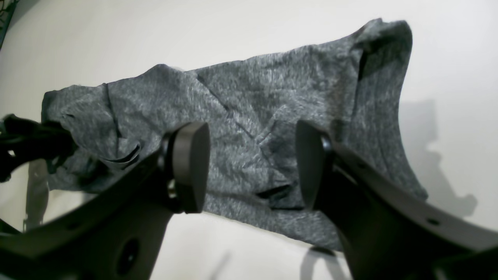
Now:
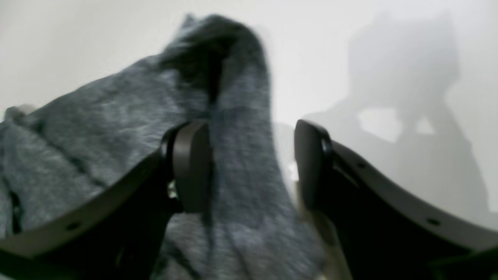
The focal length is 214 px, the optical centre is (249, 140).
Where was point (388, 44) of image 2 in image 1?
[441, 85]
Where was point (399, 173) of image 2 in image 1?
[448, 151]
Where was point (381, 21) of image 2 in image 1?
[437, 74]
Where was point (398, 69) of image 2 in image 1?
[446, 97]
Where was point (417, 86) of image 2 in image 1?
[456, 106]
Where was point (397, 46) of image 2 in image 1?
[445, 86]
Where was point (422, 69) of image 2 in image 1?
[459, 98]
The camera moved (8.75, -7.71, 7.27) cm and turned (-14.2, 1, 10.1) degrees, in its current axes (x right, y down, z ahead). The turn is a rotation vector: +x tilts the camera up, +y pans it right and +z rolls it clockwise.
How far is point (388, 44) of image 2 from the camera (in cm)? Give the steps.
In image 1: (441, 85)
Lens distortion: small
Corrected for the turn = (441, 85) rotated by (14.2, -1, -10.1) degrees = (439, -13)
Parallax in y = -13 - 44 = -57 px
Pixels from centre = -13 - 140 = -153 px
Depth = (focal length * move down - pixels from centre * move ahead) / parallax = (214 * (-7.71) - (-153) * 7.27) / (-57) = (-1649.94 - (-1112.31)) / (-57) = -537.63 / (-57) = 9.4 cm
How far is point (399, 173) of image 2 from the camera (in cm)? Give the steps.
In image 1: (448, 151)
Lens distortion: small
Corrected for the turn = (448, 151) rotated by (14.2, -1, -10.1) degrees = (443, 62)
Parallax in y = 62 - 173 = -111 px
Pixels from centre = 62 - 140 = -78 px
Depth = (focal length * move down - pixels from centre * move ahead) / parallax = (214 * (-7.71) - (-78) * 7.27) / (-111) = (-1649.94 - (-567.06)) / (-111) = -1082.88 / (-111) = 9.8 cm
